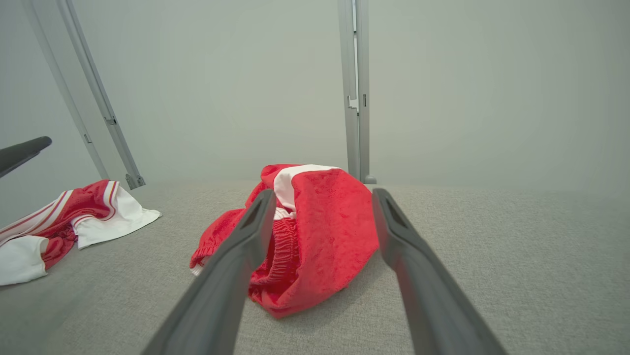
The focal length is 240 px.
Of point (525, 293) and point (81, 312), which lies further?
point (81, 312)

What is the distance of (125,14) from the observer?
799 mm

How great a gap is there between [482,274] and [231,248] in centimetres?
28.5

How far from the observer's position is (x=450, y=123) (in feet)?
2.217

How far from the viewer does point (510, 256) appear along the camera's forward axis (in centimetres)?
27.4

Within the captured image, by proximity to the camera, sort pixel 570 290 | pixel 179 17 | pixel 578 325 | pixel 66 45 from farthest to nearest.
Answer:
pixel 66 45 → pixel 179 17 → pixel 570 290 → pixel 578 325

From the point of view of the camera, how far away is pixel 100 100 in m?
0.963

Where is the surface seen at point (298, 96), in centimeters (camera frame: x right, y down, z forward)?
(-5.1, -24.9, 75.6)

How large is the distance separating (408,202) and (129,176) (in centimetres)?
123.3

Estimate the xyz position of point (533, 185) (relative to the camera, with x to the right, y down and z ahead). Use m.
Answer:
(0.618, 0.025, 0.671)

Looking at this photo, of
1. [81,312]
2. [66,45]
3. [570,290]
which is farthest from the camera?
[66,45]

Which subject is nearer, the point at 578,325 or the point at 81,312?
the point at 578,325

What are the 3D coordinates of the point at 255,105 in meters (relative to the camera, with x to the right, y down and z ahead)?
(-0.197, -0.235, 0.809)

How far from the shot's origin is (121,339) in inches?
9.41

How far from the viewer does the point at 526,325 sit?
20.3 cm

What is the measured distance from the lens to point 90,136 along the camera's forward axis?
0.935 m

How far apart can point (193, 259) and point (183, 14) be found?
0.809 m

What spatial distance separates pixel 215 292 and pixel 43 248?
1.575 feet

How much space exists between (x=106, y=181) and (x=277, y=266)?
434 millimetres

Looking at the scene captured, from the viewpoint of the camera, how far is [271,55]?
2.391 ft

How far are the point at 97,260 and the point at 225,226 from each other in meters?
0.214

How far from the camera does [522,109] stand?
2.000 feet

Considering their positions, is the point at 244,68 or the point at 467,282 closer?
the point at 467,282
